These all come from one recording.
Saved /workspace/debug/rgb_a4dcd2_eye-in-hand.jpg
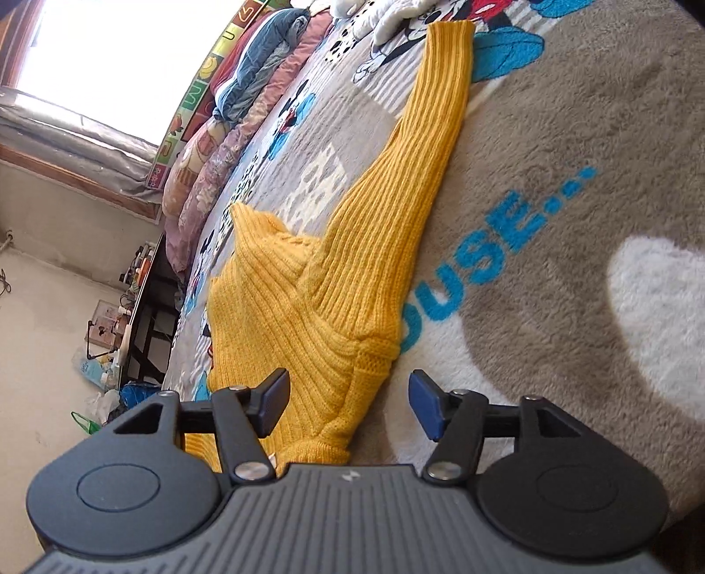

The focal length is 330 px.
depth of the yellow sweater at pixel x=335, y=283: 0.22m.
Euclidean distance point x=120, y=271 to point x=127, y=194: 0.74m.
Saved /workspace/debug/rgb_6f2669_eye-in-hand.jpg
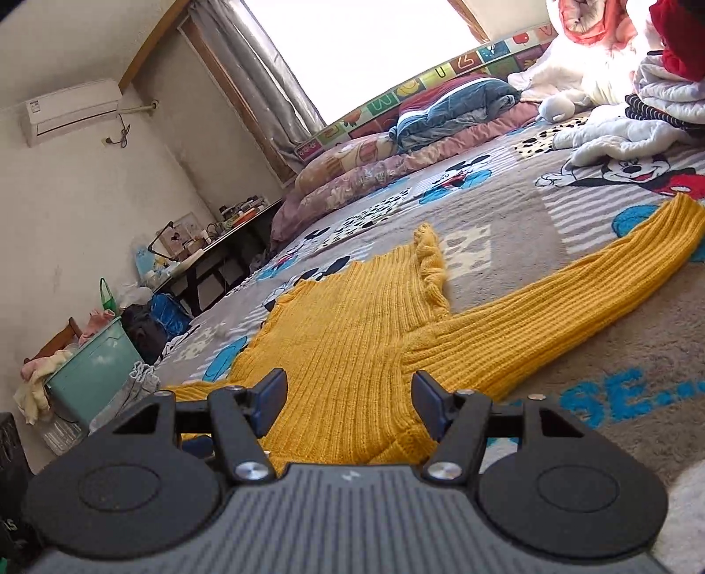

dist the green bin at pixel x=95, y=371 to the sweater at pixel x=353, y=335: 1.37m.
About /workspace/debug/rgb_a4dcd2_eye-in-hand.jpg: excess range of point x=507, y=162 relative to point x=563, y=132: 0.03m.
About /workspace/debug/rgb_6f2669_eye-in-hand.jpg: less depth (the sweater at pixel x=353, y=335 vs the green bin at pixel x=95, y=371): The sweater.
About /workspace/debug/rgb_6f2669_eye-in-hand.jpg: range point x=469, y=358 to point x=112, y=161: 2.56m.
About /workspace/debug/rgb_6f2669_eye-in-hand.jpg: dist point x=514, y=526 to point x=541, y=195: 0.45m.
